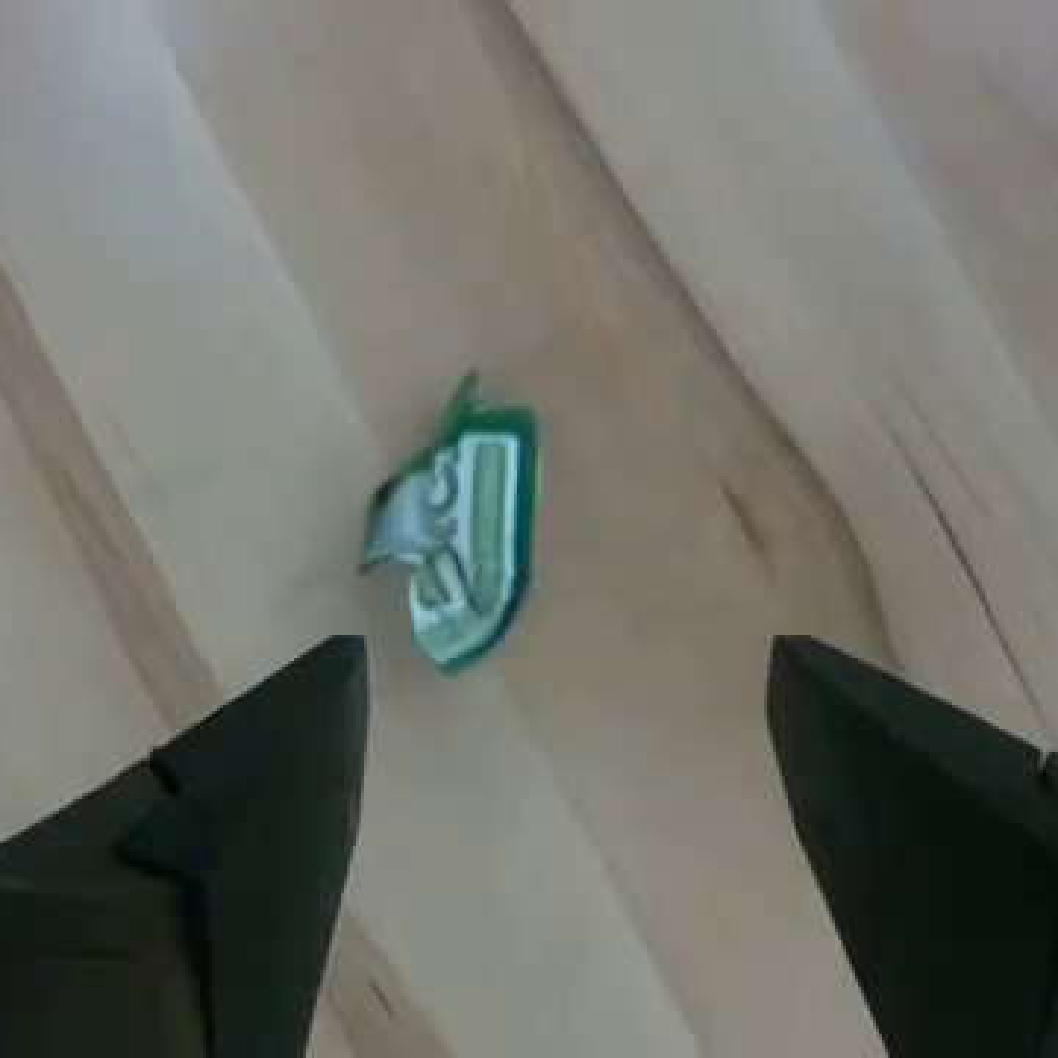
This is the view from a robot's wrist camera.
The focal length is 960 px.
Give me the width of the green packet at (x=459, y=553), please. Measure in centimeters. 2.5cm.
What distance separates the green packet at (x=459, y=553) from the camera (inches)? 5.5in.
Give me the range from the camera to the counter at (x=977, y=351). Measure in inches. 5.3in.
